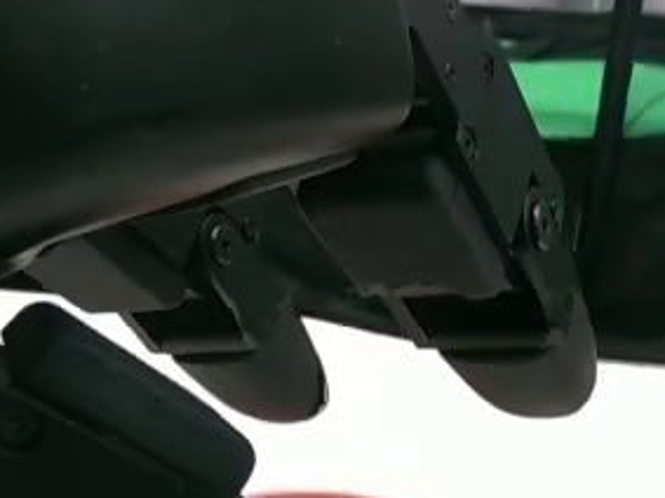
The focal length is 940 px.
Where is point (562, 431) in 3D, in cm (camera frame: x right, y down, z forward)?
(11.9, 9.4, 46.8)

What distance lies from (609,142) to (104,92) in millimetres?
792

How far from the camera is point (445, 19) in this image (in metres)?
0.11

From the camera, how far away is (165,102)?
73 millimetres

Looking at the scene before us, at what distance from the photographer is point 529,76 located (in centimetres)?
90.7

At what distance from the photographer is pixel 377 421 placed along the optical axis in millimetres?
476

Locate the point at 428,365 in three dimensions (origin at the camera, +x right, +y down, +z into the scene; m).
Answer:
(0.056, 0.068, 0.537)

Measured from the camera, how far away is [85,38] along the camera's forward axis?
0.07 metres

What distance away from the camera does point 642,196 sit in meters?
0.83

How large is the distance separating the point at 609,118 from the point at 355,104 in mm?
770

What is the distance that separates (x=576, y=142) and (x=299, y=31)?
77.6 centimetres

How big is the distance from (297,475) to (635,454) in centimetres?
16.9

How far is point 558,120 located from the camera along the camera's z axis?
31.68 inches

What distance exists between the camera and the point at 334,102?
86 millimetres

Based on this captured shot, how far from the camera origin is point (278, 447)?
1.477 ft

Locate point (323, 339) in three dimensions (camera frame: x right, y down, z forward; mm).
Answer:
(-5, 56, 570)
